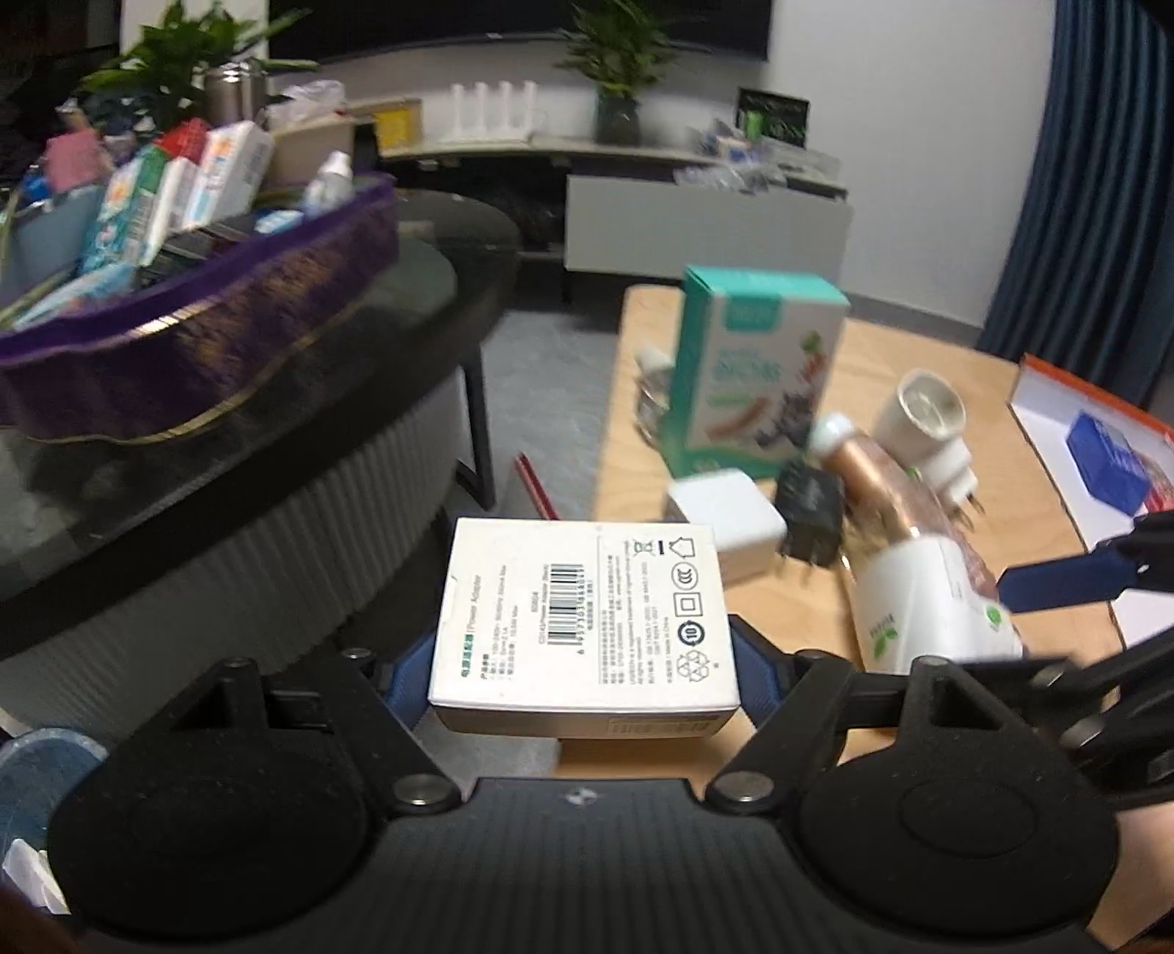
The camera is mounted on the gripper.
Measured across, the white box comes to 0.072 metres.
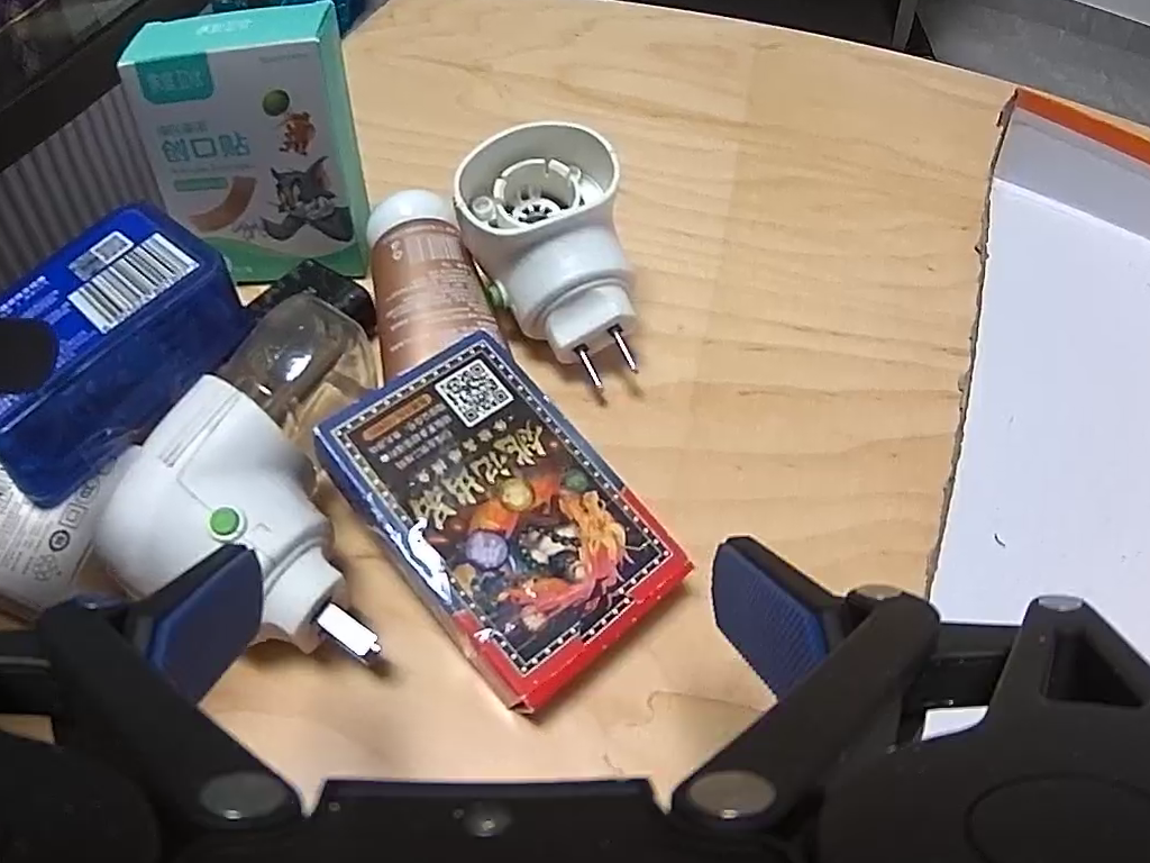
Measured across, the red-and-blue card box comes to 0.060 metres.
